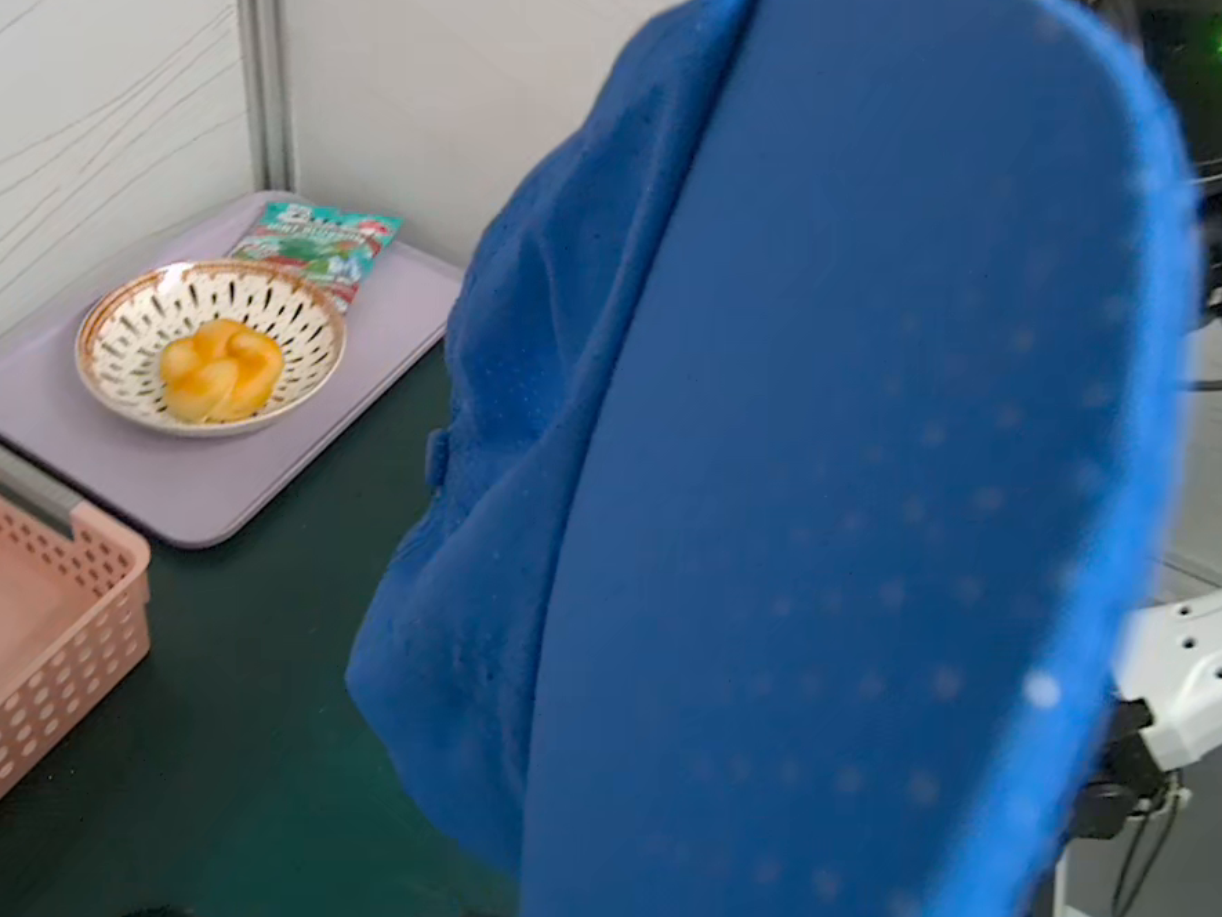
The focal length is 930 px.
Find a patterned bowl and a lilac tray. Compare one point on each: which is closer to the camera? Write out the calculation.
Patterned bowl: pixel (192, 292), depth ~ 77.1 cm
Lilac tray: pixel (182, 488), depth ~ 65.7 cm
Compare the depths: 65.7 < 77.1
Closer: lilac tray
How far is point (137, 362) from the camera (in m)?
0.714
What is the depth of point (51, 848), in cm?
49.1
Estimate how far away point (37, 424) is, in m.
0.679
